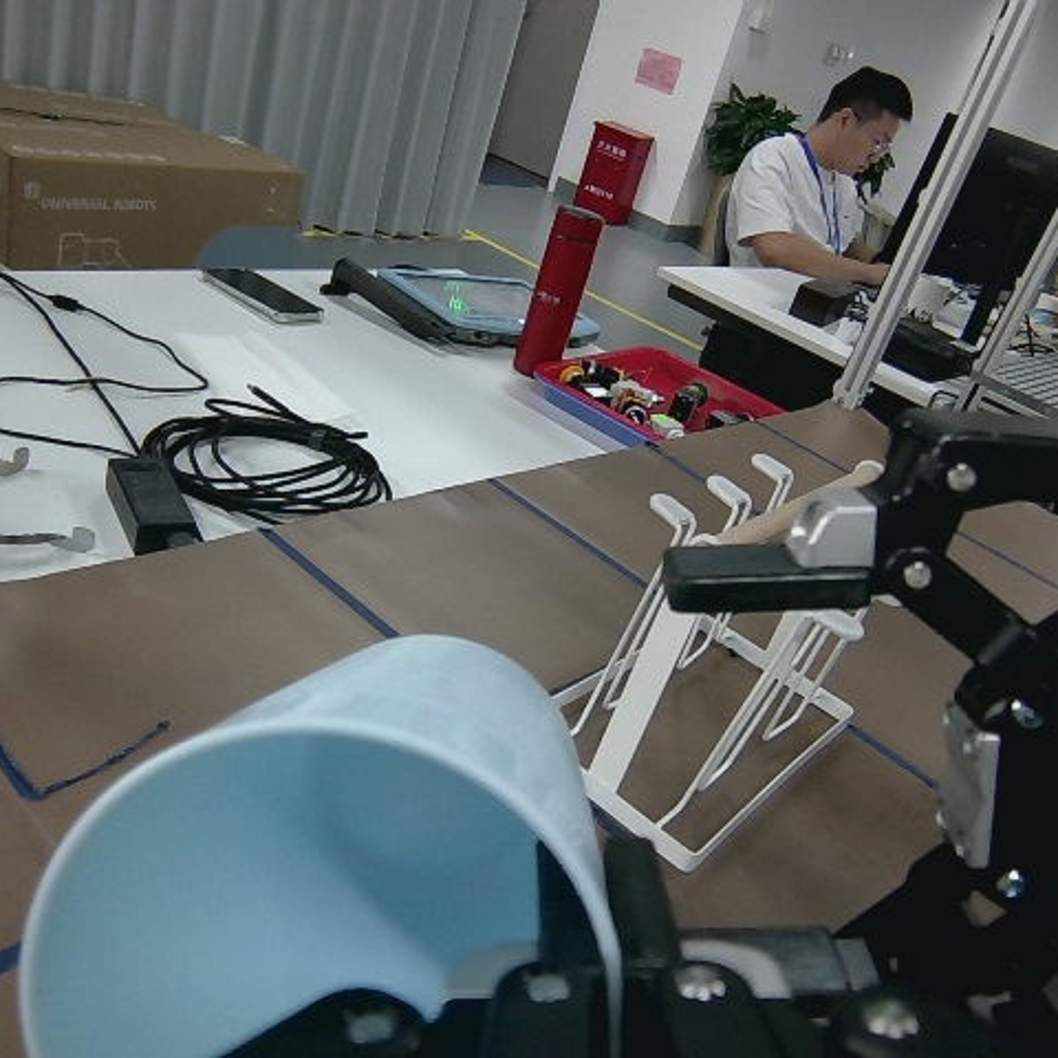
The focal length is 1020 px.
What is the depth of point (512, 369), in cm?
139.1
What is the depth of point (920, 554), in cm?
18.1
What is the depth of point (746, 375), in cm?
215.4
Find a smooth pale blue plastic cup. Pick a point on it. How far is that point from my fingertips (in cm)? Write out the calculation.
Where the fingertips would meet: pixel (611, 899), depth ≈ 16.0 cm
Smooth pale blue plastic cup: pixel (338, 838), depth ≈ 20.4 cm
Ahead = object depth − fingertip depth = 20.4 − 16.0 = 4.4 cm
Right of the fingertips ≈ -5.1 cm
Down from the fingertips ≈ 0.3 cm
Distance = √(ahead² + right² + down²) = √(4.4² + (-5.1)² + 0.3²) = 6.7 cm
